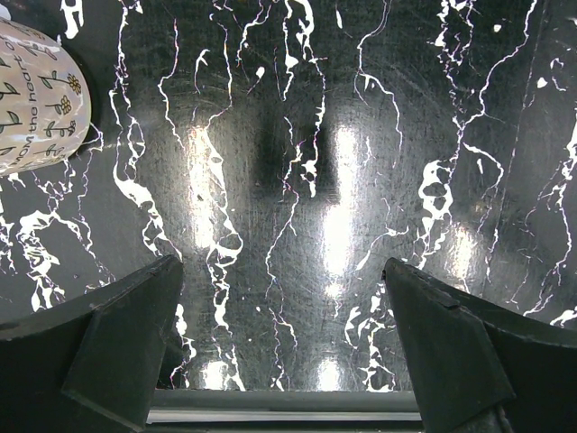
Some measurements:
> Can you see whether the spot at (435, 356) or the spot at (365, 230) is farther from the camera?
The spot at (365, 230)
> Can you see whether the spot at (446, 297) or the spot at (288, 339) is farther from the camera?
The spot at (288, 339)
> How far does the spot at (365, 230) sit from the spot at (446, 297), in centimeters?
16.4 cm
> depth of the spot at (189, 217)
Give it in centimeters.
25.9 cm
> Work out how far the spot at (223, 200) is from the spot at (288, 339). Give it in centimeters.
12.7 cm
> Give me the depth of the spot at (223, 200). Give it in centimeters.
25.5 cm
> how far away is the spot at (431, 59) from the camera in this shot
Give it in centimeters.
22.9 cm
